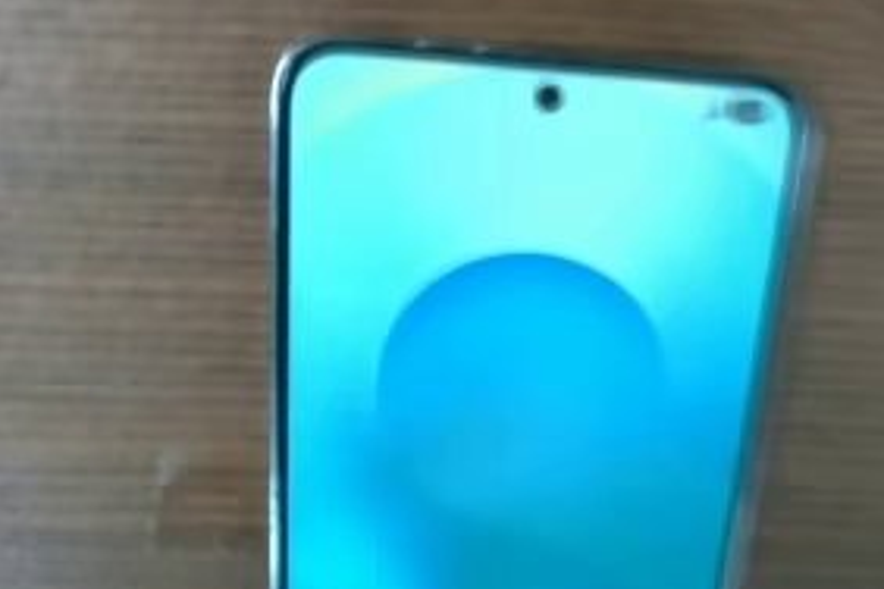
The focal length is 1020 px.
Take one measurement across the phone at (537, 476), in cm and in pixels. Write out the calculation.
Real size ≈ 7.1 cm
Edge pixels: (273, 471), (749, 481)
Size in the image = √((749 − 273)² + (481 − 471)²) = 476 px
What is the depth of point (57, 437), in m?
0.152
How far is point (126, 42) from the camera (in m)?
0.134
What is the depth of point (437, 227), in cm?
13.8
